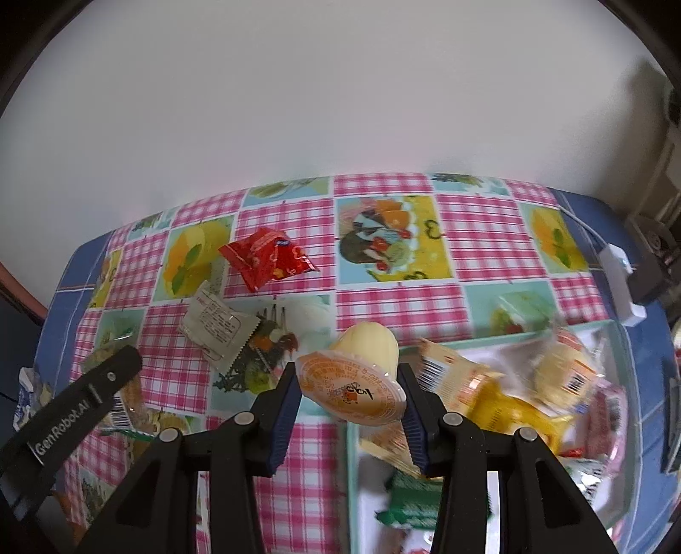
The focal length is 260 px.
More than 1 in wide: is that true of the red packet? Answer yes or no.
Yes.

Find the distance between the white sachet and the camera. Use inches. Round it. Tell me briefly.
Close to 9 in.

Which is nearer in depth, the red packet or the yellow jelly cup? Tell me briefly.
the yellow jelly cup

